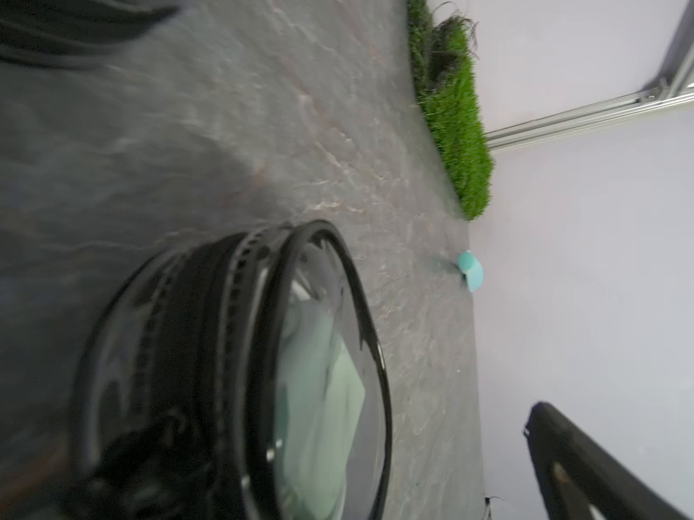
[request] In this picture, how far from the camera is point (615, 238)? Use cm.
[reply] Around 50.7 cm.
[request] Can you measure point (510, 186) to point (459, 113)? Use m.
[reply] I'd say 0.355 m.
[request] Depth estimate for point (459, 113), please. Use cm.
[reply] Depth: 35.3 cm.
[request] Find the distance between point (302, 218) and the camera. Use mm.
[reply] About 147 mm from the camera.
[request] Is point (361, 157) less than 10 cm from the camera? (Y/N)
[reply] N.
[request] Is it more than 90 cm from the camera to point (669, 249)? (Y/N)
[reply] N.
